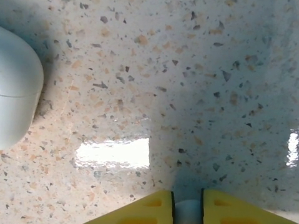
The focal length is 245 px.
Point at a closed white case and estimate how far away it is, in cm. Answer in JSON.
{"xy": [6, 94], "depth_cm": 7.3}
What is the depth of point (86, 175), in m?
0.10
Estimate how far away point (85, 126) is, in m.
0.09
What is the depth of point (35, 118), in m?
0.10
